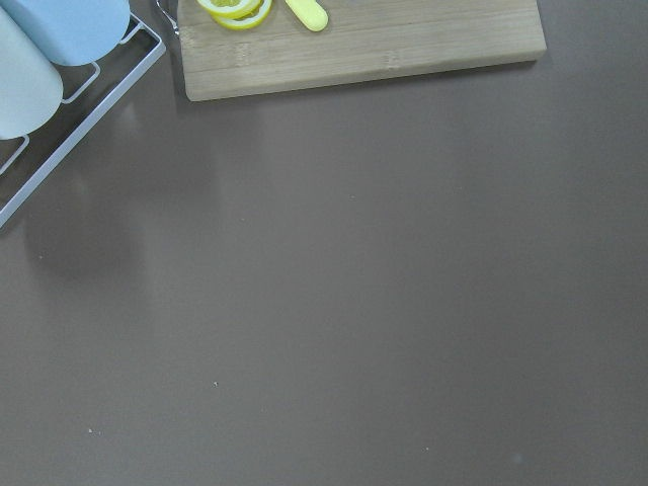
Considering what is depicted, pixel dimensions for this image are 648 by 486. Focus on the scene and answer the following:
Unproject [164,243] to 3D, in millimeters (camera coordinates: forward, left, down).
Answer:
(411, 140, -2)

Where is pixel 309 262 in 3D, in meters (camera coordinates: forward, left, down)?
(0.414, 0.013, 0.015)

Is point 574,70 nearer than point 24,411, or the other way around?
point 24,411

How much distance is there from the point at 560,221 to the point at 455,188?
100 mm

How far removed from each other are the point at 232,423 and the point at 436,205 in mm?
260

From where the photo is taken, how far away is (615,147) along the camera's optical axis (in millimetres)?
437

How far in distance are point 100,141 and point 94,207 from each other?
0.06 m

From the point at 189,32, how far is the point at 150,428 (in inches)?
13.52

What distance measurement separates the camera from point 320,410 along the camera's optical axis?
401 mm

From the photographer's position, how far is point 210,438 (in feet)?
1.29

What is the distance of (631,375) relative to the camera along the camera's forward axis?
0.41 metres

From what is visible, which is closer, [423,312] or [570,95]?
[423,312]

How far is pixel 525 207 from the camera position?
1.402ft

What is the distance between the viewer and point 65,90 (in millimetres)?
416

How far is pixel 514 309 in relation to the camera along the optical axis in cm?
41.6

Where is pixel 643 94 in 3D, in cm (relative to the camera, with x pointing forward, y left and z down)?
(44.4, -30.2, -14.3)

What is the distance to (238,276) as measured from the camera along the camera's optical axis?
410 millimetres

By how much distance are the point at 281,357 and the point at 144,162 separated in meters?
0.21

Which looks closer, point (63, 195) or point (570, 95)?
point (63, 195)

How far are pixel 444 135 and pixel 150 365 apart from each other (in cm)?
33.0

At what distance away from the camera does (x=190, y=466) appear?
392mm
